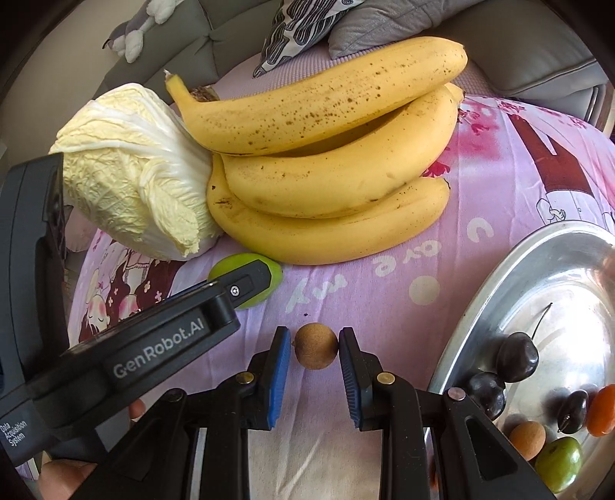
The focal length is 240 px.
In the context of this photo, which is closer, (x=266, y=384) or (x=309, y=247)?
(x=266, y=384)

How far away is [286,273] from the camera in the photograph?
170 mm

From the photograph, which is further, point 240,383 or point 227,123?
point 227,123

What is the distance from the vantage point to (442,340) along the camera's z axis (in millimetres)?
115

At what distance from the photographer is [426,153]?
4.17 inches

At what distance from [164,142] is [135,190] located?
33 mm

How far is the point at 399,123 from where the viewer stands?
106 millimetres

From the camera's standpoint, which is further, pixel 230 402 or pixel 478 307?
pixel 478 307

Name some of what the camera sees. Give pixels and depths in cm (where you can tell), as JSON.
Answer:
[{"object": "oval shiny metal tray", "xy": [511, 292], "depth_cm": 9.3}, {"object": "cartoon girl", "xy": [566, 170]}, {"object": "steel tray", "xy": [538, 276]}, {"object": "small brown round fruit", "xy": [315, 351], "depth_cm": 11.8}]

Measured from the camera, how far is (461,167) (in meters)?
0.149

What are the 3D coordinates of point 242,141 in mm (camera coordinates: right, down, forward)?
(-36, -68, 107)

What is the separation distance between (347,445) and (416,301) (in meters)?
0.097

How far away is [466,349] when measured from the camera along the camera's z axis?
89 mm

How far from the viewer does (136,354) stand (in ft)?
0.161

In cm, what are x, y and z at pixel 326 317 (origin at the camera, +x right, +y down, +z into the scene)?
(0.9, 2.9, 14.8)

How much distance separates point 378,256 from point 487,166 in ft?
0.414

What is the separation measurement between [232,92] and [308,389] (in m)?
0.514

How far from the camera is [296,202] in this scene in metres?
0.122
